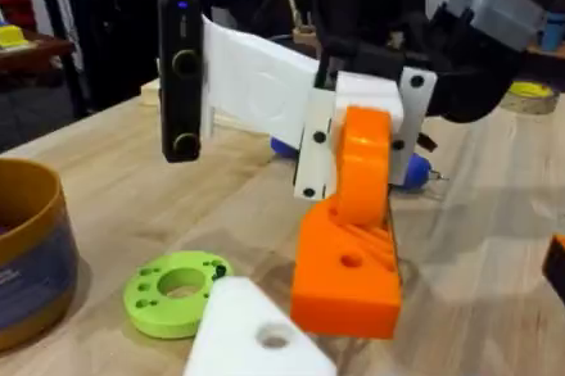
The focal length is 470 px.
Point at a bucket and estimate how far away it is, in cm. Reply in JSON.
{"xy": [3, 273], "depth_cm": 30.4}
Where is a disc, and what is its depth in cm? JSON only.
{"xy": [176, 293], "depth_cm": 39.1}
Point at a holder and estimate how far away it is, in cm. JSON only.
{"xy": [247, 350], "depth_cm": 12.4}
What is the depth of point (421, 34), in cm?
34.0
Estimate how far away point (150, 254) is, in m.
0.438
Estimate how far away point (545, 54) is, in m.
2.283
